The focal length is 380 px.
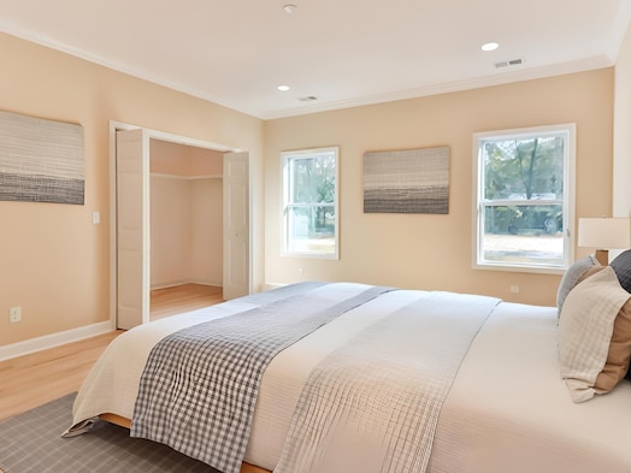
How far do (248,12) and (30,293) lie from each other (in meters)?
3.02

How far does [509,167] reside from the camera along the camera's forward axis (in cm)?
419

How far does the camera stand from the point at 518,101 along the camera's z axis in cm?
404

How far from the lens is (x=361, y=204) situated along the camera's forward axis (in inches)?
198

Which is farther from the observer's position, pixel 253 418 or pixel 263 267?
pixel 263 267

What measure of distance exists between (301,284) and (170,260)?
4.02 m

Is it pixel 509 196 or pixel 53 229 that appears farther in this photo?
pixel 509 196

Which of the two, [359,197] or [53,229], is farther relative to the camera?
[359,197]

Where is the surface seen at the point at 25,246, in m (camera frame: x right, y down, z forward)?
(-2.51, 0.08, 3.28)

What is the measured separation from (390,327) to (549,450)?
964 millimetres

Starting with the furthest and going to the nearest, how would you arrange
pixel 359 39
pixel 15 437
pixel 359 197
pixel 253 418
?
1. pixel 359 197
2. pixel 359 39
3. pixel 15 437
4. pixel 253 418

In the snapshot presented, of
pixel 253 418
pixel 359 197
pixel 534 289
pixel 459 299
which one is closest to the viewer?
pixel 253 418

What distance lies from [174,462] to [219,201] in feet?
16.8

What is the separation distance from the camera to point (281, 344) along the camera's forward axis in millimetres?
1745

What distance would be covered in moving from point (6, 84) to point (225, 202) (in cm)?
270

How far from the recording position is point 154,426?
69.1 inches

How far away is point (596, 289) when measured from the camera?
1.46 m

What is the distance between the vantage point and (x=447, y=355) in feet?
5.34

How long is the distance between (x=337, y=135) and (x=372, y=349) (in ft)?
13.0

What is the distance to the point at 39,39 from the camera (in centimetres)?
328

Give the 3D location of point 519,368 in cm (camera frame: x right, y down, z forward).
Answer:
(82, 53, 151)

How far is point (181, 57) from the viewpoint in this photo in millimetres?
3696

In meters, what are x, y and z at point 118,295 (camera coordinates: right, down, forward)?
(-2.06, 0.62, 3.96)
